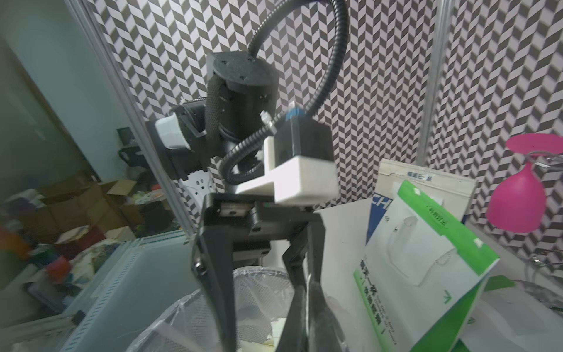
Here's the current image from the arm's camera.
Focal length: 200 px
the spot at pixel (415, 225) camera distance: 0.333 metres.
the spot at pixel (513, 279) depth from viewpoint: 0.499 metres.
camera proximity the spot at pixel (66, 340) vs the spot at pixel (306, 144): The spot at pixel (306, 144).
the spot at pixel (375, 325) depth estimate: 0.393 metres.
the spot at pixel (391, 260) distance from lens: 0.359 metres.
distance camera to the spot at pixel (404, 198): 0.364 metres.
